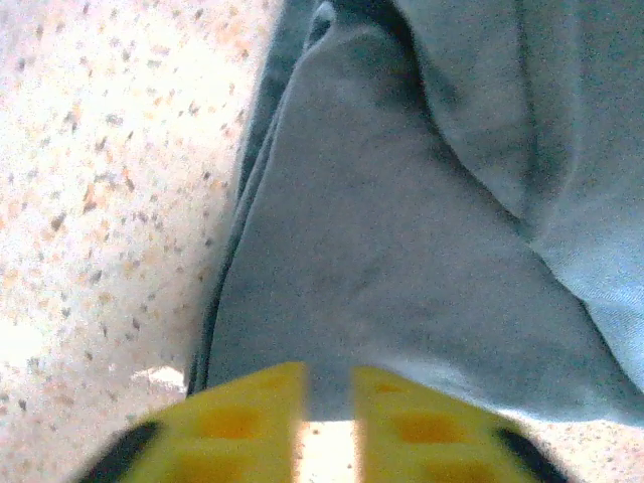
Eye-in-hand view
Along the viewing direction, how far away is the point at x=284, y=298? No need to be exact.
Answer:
0.13 meters.
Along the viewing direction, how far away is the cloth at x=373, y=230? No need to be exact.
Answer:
0.14 meters.
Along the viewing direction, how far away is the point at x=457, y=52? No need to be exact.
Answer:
0.12 meters.
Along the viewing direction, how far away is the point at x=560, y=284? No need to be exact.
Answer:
0.17 meters.
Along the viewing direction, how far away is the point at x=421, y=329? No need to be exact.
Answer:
0.15 meters.
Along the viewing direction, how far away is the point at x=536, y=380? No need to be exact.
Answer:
0.17 meters.
